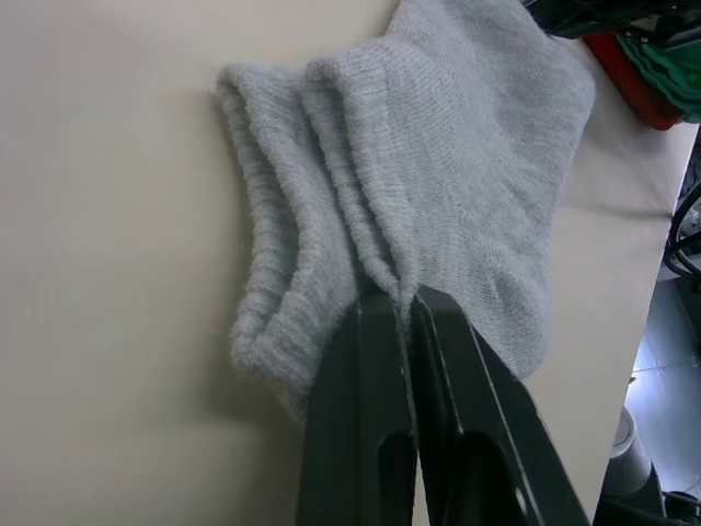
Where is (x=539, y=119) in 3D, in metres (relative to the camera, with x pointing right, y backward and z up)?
(0.068, -0.153, 0.051)

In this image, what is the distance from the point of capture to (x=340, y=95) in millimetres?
92

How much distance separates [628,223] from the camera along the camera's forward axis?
19.7cm

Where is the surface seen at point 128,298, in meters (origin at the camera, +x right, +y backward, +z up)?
(-0.039, -0.076, -0.006)

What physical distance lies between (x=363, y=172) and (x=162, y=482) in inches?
2.69

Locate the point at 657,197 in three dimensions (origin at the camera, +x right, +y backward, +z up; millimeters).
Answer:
(166, -229, 35)

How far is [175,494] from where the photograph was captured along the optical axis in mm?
71

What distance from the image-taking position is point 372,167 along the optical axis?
0.303ft

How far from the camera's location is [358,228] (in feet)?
0.292

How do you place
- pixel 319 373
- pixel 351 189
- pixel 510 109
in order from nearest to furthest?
pixel 319 373 < pixel 351 189 < pixel 510 109

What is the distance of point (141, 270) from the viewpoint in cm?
7.8

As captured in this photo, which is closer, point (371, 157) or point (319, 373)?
point (319, 373)

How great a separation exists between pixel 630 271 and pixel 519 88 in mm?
95

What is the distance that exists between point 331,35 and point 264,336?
0.092m

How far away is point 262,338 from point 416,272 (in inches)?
1.44

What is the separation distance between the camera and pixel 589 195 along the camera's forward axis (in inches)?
7.26

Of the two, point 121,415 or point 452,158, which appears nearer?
point 121,415

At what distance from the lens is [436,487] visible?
0.210ft

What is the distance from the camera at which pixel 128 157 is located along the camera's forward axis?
0.082 meters

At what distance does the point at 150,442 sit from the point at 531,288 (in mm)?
98

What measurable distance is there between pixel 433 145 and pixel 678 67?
0.229 metres

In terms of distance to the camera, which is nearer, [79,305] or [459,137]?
[79,305]

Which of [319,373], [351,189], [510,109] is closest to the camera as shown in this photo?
[319,373]
